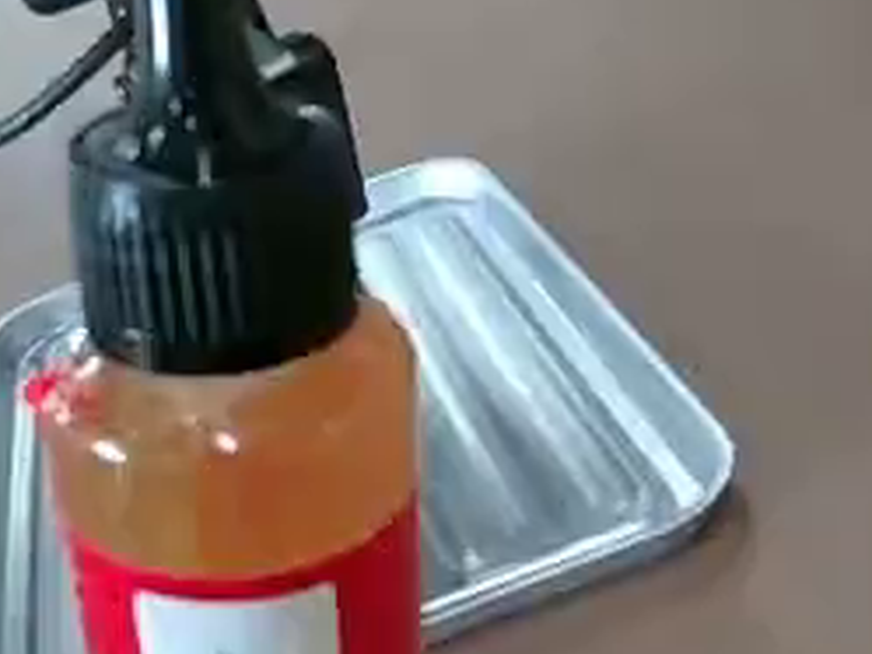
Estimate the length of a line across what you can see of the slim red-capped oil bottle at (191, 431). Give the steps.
Physical span ≈ 3.0 cm
Edge pixels: (48, 435), (415, 425)
Apparent span = √((415 - 48)² + (435 - 425)²) = 367 px
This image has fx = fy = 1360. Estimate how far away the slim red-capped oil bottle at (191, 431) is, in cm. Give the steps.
Distance from the camera = focal length × physical span / apparent span = 1360 × 3.0 / 367 = 11.1 cm
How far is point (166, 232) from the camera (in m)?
0.099
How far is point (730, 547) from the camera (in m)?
0.311
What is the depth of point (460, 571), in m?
0.321
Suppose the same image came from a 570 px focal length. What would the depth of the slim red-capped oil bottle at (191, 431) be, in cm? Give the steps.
Distance from the camera = focal length × physical span / apparent span = 570 × 3.0 / 367 = 4.7 cm
